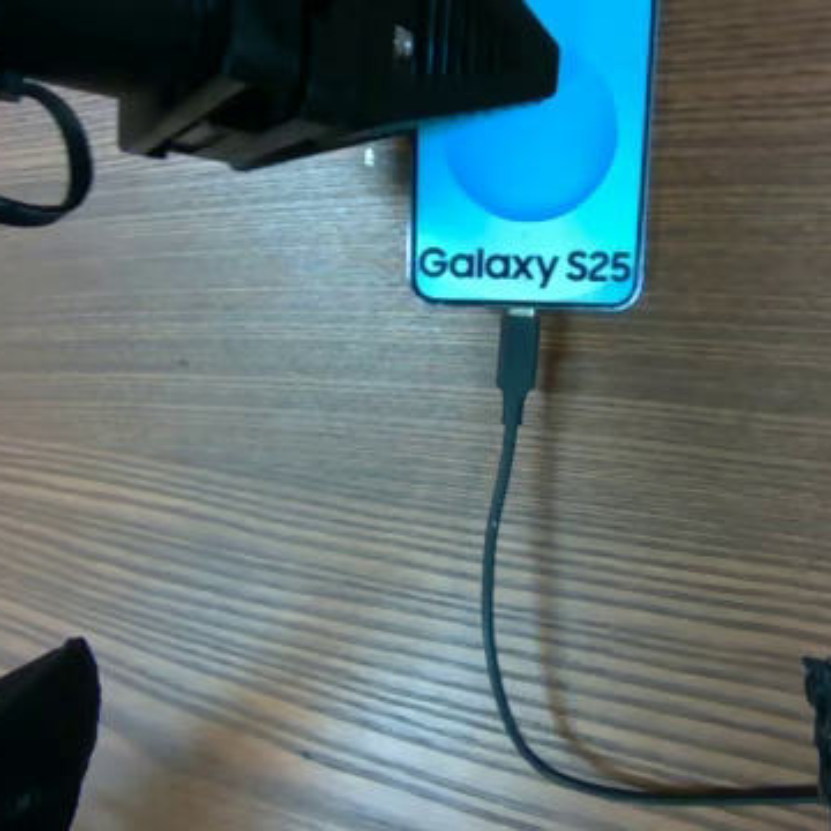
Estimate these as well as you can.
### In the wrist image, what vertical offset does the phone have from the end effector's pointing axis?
43 mm up.

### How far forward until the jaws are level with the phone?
167 mm.

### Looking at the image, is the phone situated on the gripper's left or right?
Right.

